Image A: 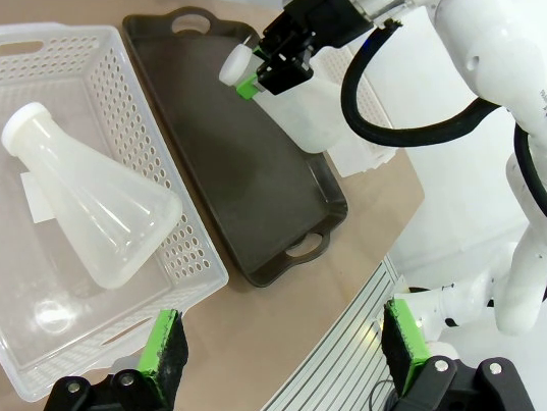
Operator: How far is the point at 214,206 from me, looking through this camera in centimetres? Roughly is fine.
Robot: 45 centimetres.
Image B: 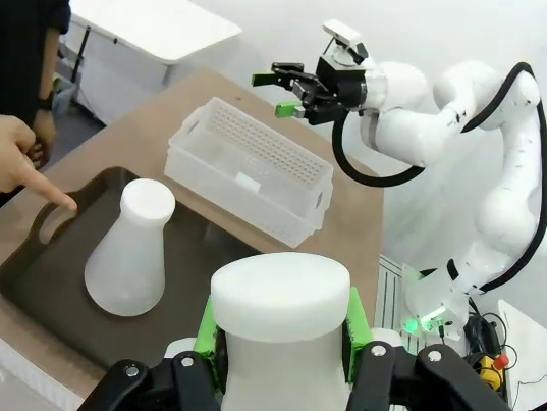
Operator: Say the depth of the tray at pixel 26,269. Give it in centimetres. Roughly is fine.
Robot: 39 centimetres.
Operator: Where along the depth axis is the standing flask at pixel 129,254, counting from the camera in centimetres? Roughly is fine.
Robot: 36 centimetres.
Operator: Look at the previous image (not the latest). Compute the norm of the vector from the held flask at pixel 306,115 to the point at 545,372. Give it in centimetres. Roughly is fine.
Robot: 184 centimetres.
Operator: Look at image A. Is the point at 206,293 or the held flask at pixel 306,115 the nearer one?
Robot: The point at 206,293.
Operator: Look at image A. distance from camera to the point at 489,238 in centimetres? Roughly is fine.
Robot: 153 centimetres.
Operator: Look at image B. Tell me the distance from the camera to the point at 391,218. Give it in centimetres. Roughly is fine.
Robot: 180 centimetres.
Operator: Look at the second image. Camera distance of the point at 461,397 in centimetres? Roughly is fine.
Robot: 8 centimetres.
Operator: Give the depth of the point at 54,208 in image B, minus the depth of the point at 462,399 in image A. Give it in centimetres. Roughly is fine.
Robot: 35 centimetres.
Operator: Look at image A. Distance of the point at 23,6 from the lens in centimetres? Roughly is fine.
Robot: 33 centimetres.
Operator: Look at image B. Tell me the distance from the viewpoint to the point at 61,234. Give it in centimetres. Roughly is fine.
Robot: 45 centimetres.
